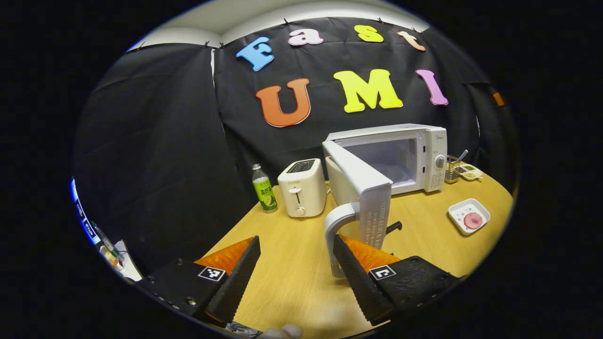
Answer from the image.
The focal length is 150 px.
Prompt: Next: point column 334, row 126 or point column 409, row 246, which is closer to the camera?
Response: Point column 409, row 246 is nearer the lens.

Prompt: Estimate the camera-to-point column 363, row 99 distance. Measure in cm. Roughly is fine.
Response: That's 67 cm.

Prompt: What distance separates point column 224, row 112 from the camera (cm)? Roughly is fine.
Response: I'd say 75 cm.

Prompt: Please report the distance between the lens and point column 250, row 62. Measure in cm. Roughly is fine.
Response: Around 66 cm.

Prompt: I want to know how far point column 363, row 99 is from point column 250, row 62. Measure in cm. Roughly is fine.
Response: roughly 73 cm

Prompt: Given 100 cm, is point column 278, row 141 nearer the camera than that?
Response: yes

